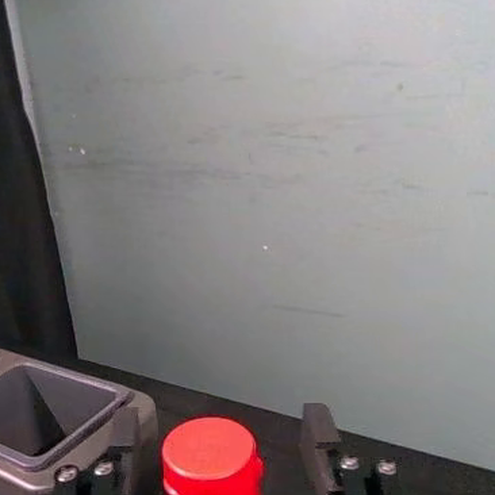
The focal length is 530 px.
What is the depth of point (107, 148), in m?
0.857
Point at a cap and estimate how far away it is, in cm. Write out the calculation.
Pixel: (210, 459)
Endpoints: (162, 477), (263, 477)
Apparent span = 263 − 162 = 101 px
Real span ≈ 3.1 cm
Depth = focal length × real span / apparent span = 530 × 3.1 / 101 = 16.3 cm
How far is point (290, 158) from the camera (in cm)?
69.8
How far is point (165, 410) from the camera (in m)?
0.478
